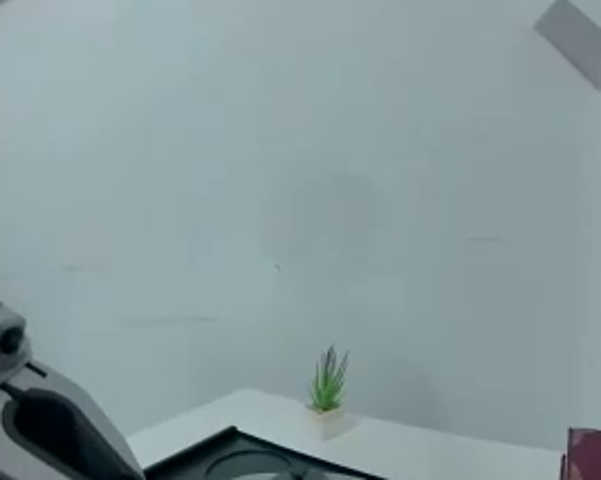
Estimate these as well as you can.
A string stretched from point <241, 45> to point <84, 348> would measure 1.062 m.
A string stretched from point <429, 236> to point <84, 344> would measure 1.097 m.
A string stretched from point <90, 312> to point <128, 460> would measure 0.958 m.
